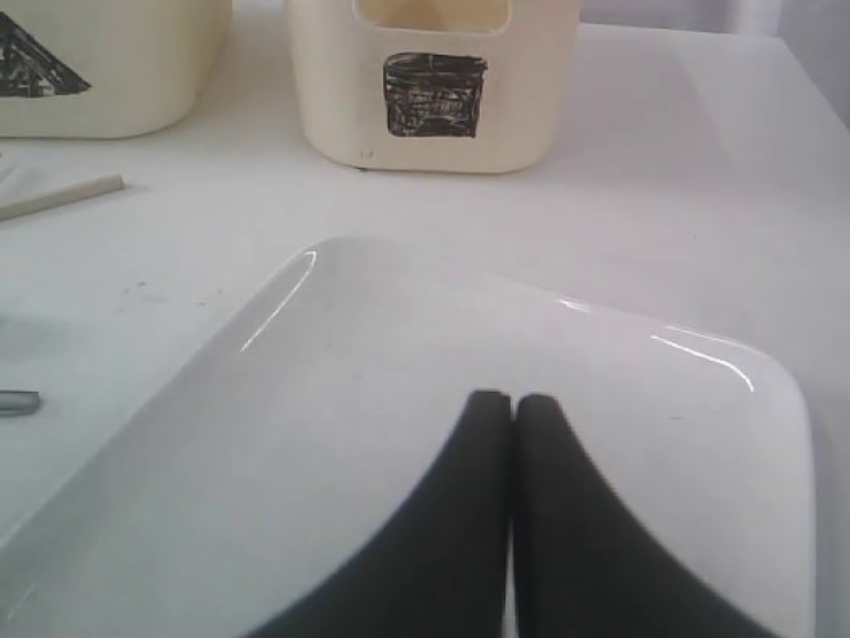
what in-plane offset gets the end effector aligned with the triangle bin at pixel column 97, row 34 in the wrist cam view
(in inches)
That's 8.9 in left and 0.8 in up.
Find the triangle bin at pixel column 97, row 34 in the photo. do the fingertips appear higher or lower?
The fingertips are lower in the photo.
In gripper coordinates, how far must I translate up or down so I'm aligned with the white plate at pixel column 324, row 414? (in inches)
It's 4.3 in down.
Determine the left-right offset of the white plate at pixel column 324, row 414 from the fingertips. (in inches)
From here, 2.9 in left.
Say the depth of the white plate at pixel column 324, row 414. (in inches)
That's 12.8 in.
